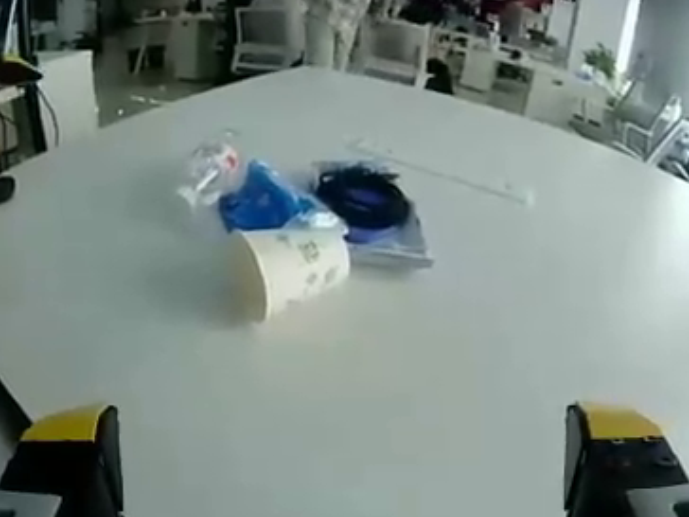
Operator: I need the actual distance from the spot at (218, 213) to the spot at (604, 72), not the on-screen one.
Options: 34.3 feet | 11.7 feet | 20.0 feet
Robot: 11.7 feet
Operator: Report the depth value at the spot at (542, 36).
Options: 3.2 feet | 31.2 feet | 14.6 feet | 6.9 feet
Robot: 14.6 feet
Operator: How much distance separates the camera from the spot at (604, 72)?
Options: 18.4 feet | 8.6 feet
Robot: 8.6 feet
Operator: Can you tell how far the spot at (218, 213) is from the camera?
Options: 0.1 feet | 0.3 feet | 0.7 feet | 1.4 feet
Robot: 1.4 feet
